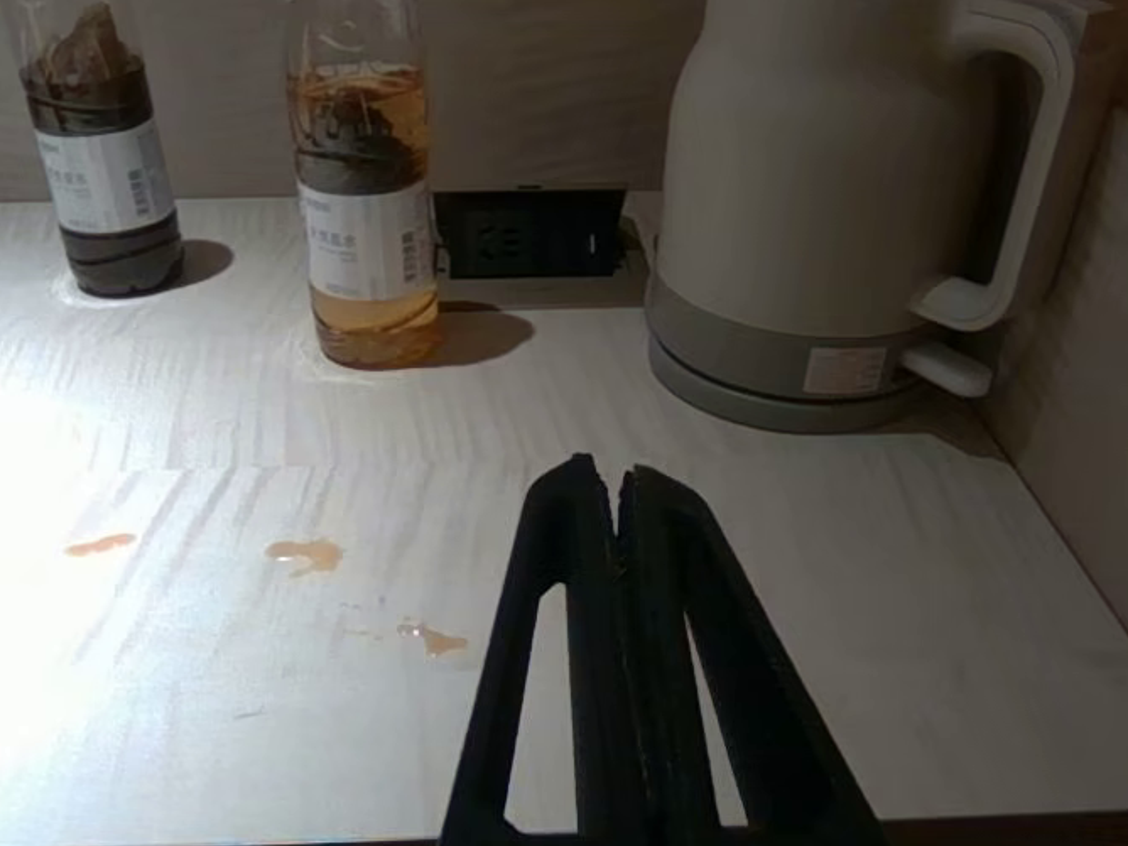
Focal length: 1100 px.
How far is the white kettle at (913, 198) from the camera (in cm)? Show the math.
Physical size ≈ 16.5 cm
Edge pixels: (668, 149), (1065, 229)
Size in the image = √((1065 − 668)² + (229 − 149)²) = 405 px
Depth = focal length × physical size / size in the image = 1100 × 16.5 / 405 = 44.8 cm
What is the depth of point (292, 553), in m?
0.425
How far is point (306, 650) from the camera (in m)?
0.384
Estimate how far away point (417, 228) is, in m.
0.507
